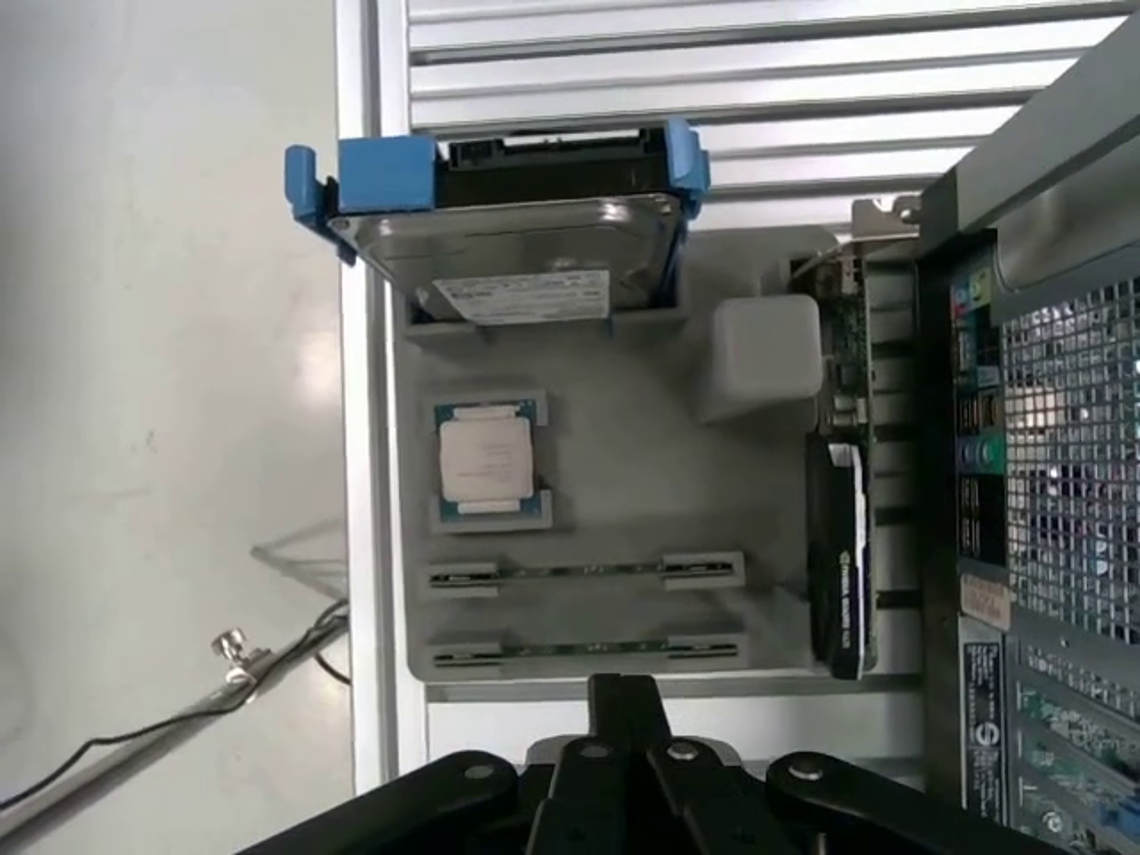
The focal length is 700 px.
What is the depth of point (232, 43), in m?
1.276
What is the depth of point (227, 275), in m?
1.261
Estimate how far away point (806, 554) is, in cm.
32.6
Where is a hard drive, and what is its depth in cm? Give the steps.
Pixel: (496, 232)
Edge pixels: (326, 237), (689, 217)
Size in pixels = √((689 - 326)² + (237 - 217)²) = 364 px
Actual size ≈ 10.9 cm
Depth = focal length · actual size / size in pixels = 700 · 10.9 / 364 = 21.0 cm
